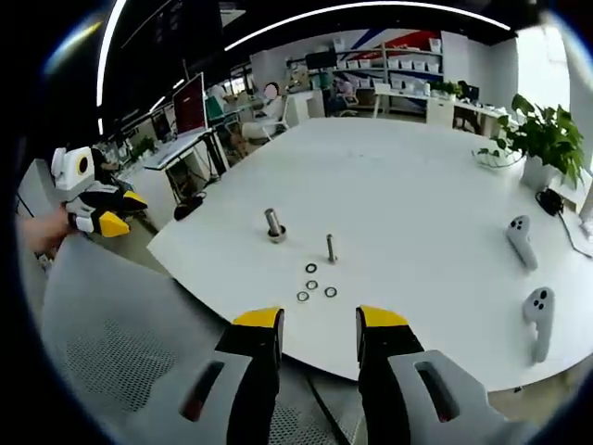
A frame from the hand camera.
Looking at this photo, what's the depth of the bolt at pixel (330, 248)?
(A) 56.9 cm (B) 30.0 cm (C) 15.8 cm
B
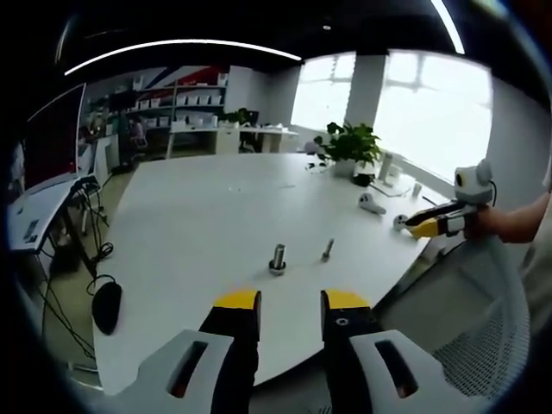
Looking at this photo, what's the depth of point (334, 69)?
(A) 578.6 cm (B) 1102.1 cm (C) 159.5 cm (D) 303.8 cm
D
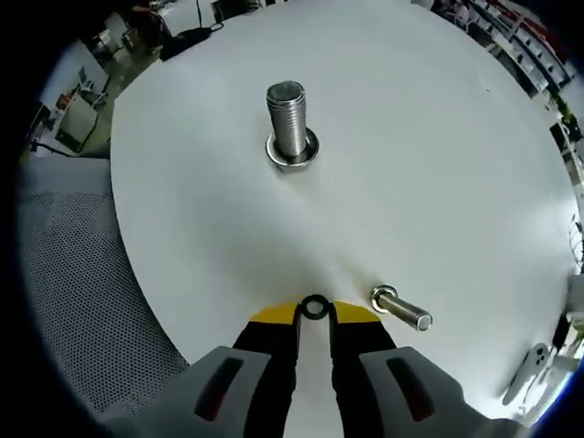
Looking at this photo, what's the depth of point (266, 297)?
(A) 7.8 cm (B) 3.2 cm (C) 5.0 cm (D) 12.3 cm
D
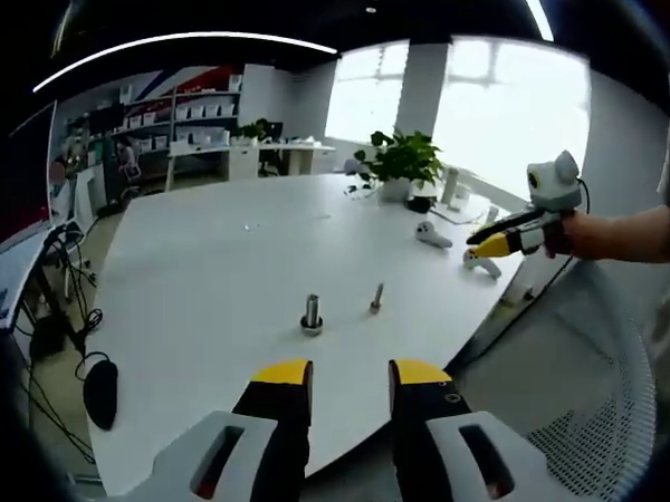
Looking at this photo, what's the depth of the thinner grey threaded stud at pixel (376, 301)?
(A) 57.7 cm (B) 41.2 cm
B
